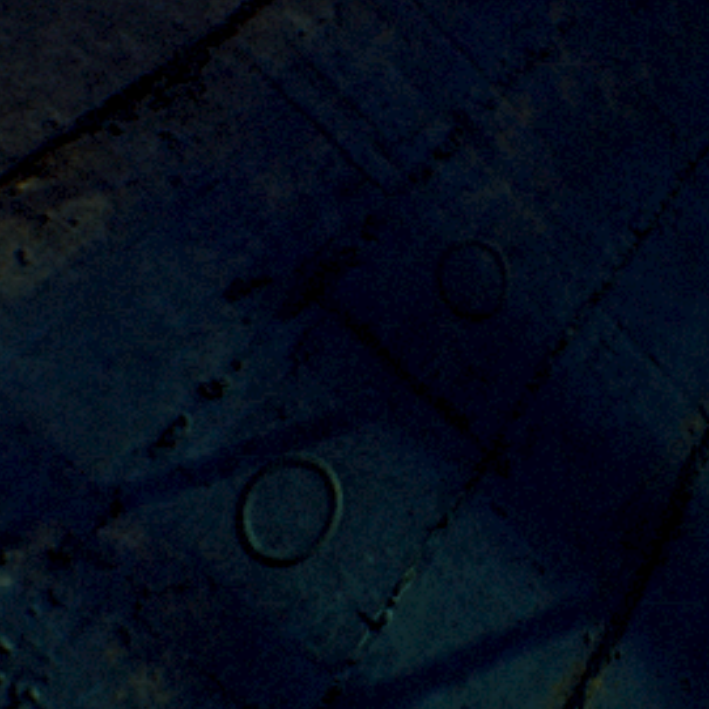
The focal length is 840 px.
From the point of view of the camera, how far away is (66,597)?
35.1 inches

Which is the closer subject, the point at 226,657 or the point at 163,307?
the point at 226,657

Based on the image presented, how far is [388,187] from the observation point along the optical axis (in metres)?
1.28

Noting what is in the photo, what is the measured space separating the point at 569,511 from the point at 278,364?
0.48 meters

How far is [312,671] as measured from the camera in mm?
968

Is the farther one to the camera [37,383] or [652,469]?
[652,469]

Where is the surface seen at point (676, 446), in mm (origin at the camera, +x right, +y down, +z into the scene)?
(541, 155, 1340)

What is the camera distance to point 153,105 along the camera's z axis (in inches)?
45.9

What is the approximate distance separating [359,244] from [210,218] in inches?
8.3

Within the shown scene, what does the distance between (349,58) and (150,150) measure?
36 cm

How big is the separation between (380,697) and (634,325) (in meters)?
0.75

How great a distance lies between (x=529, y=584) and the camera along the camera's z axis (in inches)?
44.5

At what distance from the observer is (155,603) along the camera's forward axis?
0.93m

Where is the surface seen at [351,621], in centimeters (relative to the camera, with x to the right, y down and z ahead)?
(0, 33, 101)

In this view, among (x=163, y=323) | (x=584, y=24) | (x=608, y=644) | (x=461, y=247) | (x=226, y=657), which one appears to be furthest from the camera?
(x=584, y=24)

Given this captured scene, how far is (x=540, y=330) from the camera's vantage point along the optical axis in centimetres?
131

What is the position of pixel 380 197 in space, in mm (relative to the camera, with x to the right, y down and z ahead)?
(46, -225, 1269)

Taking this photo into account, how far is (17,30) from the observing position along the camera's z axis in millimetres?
1124

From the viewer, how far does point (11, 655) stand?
848 mm

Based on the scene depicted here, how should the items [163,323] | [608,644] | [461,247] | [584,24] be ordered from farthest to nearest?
1. [584,24]
2. [461,247]
3. [608,644]
4. [163,323]

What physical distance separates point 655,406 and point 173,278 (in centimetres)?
79

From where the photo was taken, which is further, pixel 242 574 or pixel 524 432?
pixel 524 432

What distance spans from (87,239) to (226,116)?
279 millimetres
